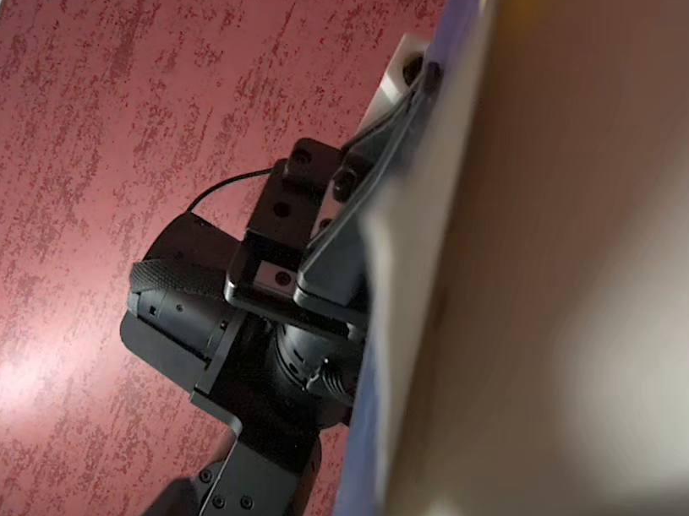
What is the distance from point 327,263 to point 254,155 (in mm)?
442

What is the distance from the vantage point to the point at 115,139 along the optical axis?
63.4 cm

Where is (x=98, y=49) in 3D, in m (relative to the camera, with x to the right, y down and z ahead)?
(-0.266, -0.216, 0.618)

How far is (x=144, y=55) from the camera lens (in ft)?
2.005

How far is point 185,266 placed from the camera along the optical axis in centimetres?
28.9

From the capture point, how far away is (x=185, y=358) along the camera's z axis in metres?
0.301

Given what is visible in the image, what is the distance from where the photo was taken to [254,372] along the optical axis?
0.302 metres

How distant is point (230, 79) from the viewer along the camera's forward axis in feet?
1.969

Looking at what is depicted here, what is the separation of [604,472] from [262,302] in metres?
0.168

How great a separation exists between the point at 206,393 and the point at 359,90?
372 millimetres

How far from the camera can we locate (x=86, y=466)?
0.711 meters

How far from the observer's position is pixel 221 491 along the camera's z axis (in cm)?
28.2

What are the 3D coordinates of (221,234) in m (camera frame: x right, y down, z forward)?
(-0.063, -0.013, 0.302)

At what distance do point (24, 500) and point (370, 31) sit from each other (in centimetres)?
64.7

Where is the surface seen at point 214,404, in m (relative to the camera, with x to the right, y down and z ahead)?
(-0.063, 0.066, 0.296)

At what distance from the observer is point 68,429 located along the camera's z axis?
0.706m
